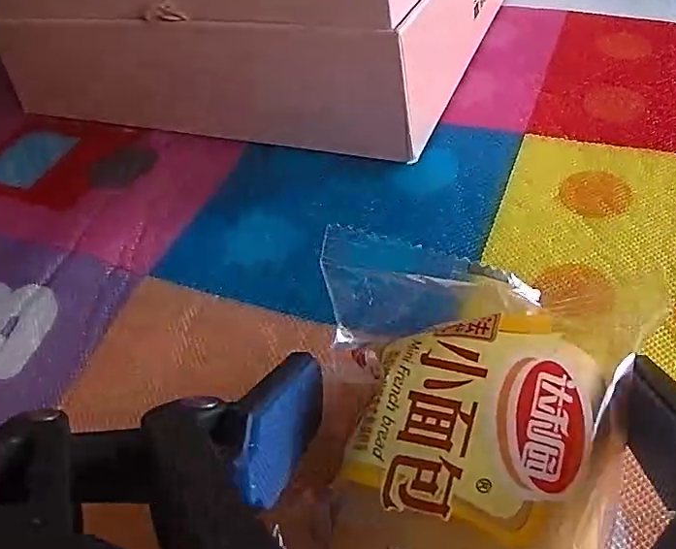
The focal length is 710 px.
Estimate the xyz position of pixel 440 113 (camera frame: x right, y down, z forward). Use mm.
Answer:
(37, -59, 260)

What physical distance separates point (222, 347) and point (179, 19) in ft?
0.39

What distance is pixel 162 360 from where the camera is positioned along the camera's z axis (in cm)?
20.4

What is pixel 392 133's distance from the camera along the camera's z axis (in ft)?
0.79

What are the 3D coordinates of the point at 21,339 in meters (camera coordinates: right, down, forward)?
(-0.102, 0.022, 0.216)

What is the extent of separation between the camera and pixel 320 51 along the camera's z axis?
229mm

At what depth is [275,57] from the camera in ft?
0.78

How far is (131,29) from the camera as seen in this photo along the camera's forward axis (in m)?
0.25

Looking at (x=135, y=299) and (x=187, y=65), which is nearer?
(x=135, y=299)

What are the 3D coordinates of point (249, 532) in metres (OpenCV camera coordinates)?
(-0.009, 0.026, 0.069)

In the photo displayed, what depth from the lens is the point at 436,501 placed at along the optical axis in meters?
0.11

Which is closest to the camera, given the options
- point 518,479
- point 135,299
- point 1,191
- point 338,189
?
point 518,479

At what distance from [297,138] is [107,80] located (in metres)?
0.09

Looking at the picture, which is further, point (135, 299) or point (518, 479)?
point (135, 299)

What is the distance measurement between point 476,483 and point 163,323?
0.417ft

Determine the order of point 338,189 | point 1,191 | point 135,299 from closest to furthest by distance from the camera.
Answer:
point 135,299 → point 338,189 → point 1,191

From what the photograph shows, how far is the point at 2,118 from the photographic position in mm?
319

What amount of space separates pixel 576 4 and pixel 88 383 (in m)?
0.26

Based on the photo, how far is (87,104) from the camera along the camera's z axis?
0.29 m

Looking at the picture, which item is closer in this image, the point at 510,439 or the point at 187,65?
the point at 510,439

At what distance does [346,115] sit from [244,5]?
0.170 ft

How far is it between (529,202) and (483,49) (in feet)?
0.32

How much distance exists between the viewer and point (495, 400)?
11.8 cm
